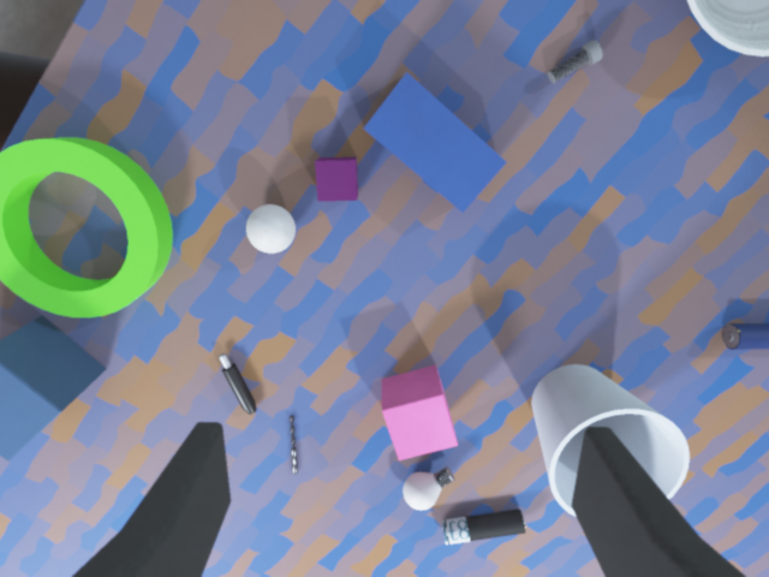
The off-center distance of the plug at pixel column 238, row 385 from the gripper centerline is 0.108 metres to the left.
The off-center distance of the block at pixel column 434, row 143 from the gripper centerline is 0.027 metres to the right.
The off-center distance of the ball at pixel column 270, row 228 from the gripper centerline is 0.071 metres to the left.
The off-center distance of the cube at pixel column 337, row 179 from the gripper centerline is 0.031 metres to the left.
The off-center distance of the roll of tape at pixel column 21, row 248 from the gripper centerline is 0.236 metres to the left.
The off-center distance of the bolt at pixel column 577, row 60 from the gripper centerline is 0.111 metres to the right.
